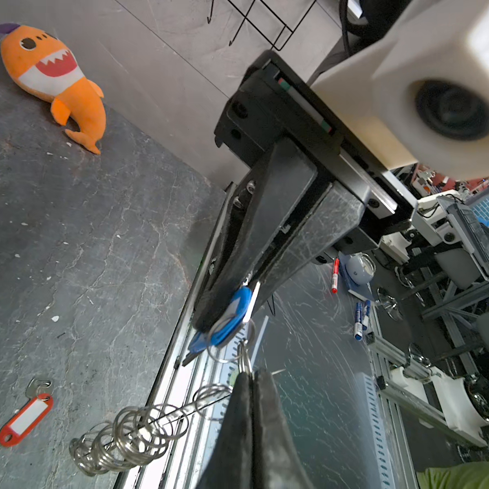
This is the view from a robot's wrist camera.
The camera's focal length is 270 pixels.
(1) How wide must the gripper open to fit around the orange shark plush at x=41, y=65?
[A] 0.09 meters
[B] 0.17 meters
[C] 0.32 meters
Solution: A
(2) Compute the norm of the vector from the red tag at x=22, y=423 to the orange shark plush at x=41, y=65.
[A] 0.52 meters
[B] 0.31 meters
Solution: A
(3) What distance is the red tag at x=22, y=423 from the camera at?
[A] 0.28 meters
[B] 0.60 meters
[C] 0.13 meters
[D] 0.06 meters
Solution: A
